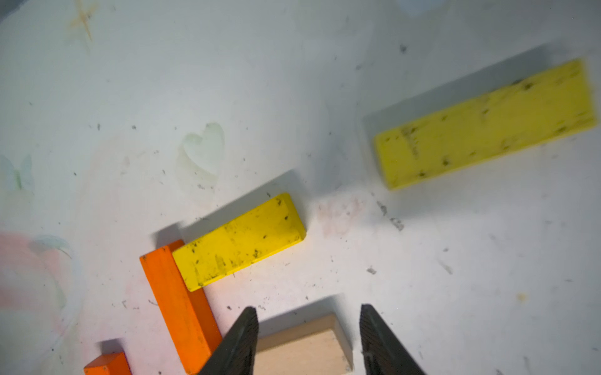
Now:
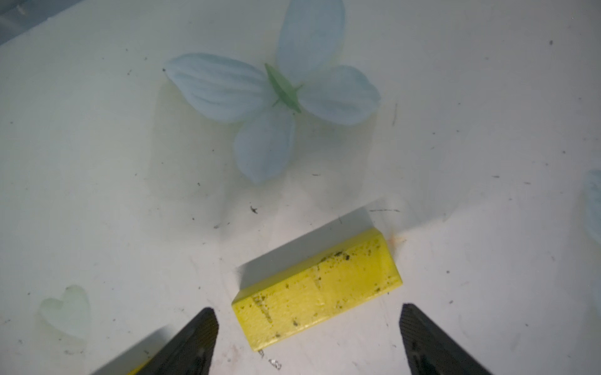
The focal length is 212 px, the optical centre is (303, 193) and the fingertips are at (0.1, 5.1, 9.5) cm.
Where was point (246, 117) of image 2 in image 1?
out of view
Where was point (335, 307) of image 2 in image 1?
[498, 146]
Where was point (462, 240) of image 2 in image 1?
out of view
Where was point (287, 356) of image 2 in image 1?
[414, 213]
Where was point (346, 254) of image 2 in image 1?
[526, 83]
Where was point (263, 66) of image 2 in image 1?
out of view
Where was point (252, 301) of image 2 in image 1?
[399, 132]
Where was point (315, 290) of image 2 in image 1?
[477, 125]
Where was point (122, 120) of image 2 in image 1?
out of view
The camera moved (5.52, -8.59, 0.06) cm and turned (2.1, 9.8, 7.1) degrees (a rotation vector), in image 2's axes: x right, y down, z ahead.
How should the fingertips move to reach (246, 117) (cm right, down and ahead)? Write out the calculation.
Match in image 1: out of view, so can't triangulate
Depth ≈ 12.5 cm
Right of the camera ≈ -3.4 cm
Down from the camera ≈ -4.2 cm
From the fingertips = (right, down, depth) - fingertips = (-3.4, -4.2, 12.5) - (0.1, 5.1, 9.5) = (-3.5, -9.3, 3.0) cm
Between the fingers? no
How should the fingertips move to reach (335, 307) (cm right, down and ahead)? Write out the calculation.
Match in image 1: (498, 146)
Lens distortion: small
With the camera's turn undone = (498, 146) rotated by (-2.1, -9.8, -7.1) degrees = (433, 141)
Disparity in y = 141 - 307 = -166 px
Pixels from centre = 141 - 193 = -52 px
Depth = (focal length · move down - pixels from centre · move ahead) / disparity = (212 · (-8.59) - (-52) · 0.06) / (-166) = (-1821.08 - (-3.12)) / (-166) = -1817.96 / (-166) = 11.0 cm
Right of the camera ≈ 1.7 cm
Down from the camera ≈ 5.5 cm
From the fingertips = (right, down, depth) - fingertips = (1.7, 5.5, 11.0) - (0.1, 5.1, 9.5) = (1.6, 0.4, 1.5) cm
Between the fingers? maybe
